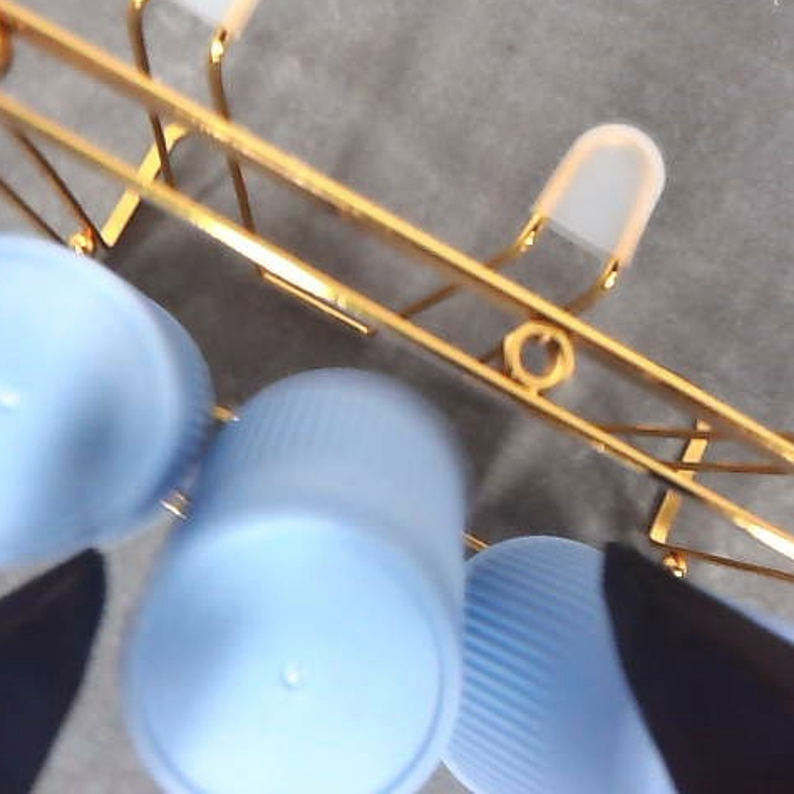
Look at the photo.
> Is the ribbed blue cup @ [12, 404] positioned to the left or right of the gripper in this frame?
The ribbed blue cup @ [12, 404]? left.
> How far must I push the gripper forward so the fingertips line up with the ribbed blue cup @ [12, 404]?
1.3 cm from the fingertips.
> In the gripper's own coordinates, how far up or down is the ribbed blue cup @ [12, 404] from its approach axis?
The gripper should go 2.4 cm up.
